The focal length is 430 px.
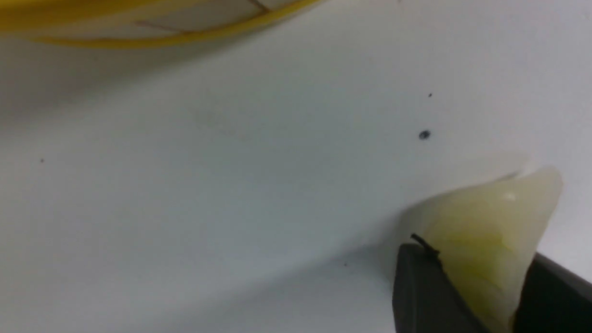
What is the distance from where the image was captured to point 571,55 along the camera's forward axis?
114 mm

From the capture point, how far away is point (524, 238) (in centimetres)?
11.6

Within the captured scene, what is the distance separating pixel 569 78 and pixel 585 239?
1.80 inches

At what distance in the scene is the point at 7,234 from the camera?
0.454 feet

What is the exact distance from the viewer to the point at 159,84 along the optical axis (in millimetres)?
124

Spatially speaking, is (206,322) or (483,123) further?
(206,322)

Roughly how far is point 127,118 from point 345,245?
74 millimetres

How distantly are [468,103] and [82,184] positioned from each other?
114 millimetres

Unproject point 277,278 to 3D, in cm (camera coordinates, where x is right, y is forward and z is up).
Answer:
(-0.6, 13.4, -3.5)

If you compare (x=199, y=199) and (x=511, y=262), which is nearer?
(x=511, y=262)

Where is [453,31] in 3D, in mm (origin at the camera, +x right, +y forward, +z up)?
(41, 115, 35)

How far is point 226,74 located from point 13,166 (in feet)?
0.237

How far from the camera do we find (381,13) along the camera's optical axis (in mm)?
115

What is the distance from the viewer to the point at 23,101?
12.8 centimetres

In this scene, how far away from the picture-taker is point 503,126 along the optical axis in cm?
11.9

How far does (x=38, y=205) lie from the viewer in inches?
5.32

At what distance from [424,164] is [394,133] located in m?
0.012

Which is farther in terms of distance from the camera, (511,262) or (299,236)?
(299,236)

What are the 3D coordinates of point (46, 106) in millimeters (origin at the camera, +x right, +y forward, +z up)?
(-73, 128, 17)

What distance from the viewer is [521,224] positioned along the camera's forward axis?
0.117 metres
